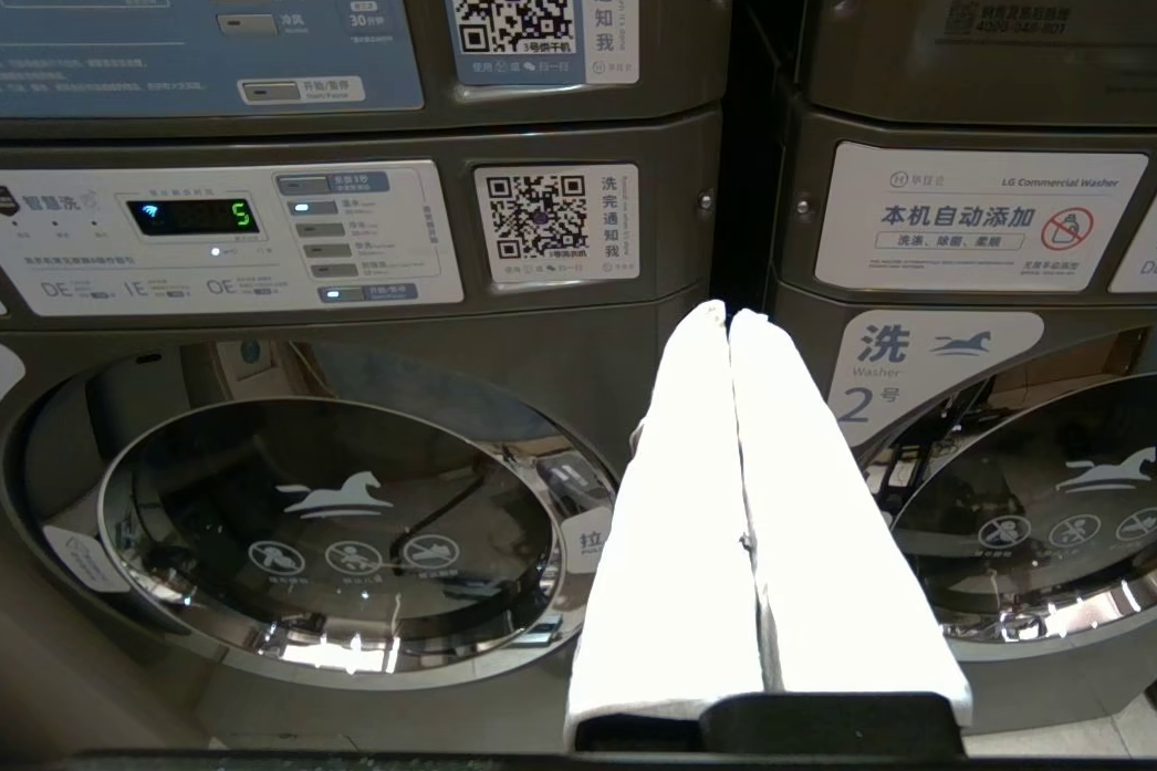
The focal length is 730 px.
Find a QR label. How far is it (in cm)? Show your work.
Position in the image: (559, 214)
Edge pixels: (484, 225), (638, 220)
Size in the image = √((638 − 484)² + (225 − 220)²) = 154 px
Actual size ≈ 10.0 cm
Distance from the camera = focal length × actual size ÷ size in the image = 730 × 10.0 ÷ 154 = 47.4 cm
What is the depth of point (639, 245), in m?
0.50
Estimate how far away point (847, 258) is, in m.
0.51
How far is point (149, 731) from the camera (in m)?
0.99
